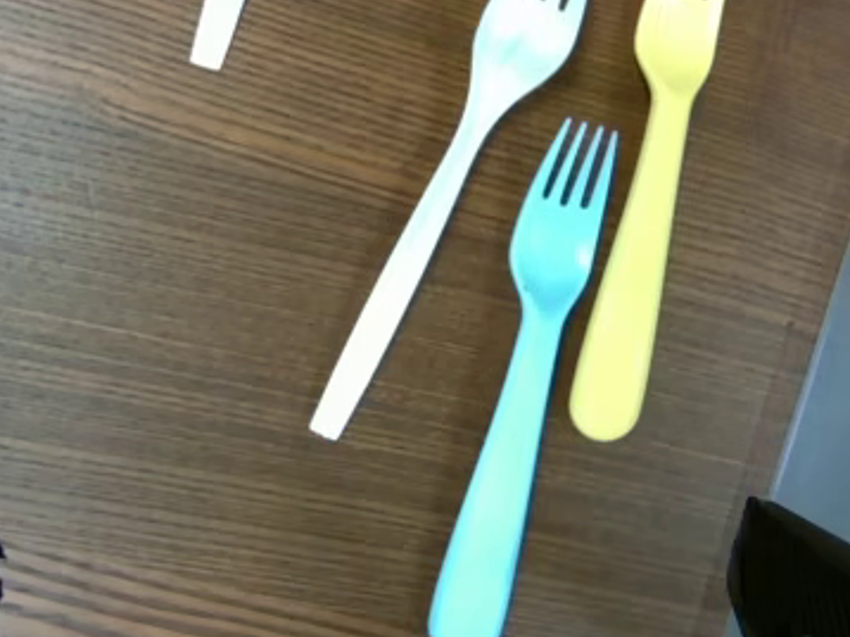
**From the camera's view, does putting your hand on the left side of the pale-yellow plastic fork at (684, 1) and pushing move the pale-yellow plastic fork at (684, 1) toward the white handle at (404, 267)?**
no

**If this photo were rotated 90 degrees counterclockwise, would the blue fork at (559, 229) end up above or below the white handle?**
above

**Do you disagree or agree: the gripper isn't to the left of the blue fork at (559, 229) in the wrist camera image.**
disagree

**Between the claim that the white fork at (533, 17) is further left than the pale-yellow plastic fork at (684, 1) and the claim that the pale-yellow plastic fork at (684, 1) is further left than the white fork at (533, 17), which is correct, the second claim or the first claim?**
the first claim

